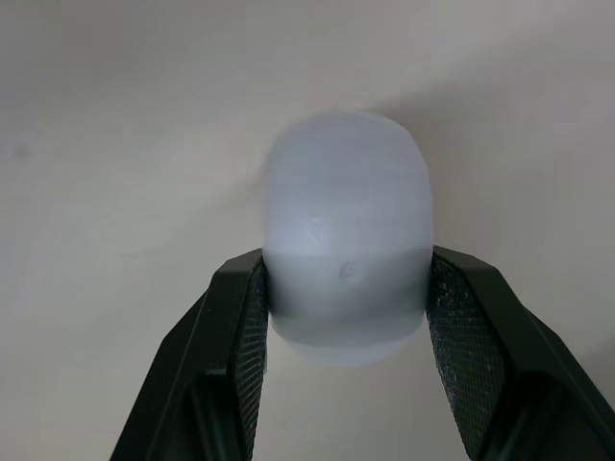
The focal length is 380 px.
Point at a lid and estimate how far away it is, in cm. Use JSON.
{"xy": [347, 216], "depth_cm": 7.8}
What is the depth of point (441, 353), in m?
0.085
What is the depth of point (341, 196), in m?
0.078
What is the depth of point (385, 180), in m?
0.081
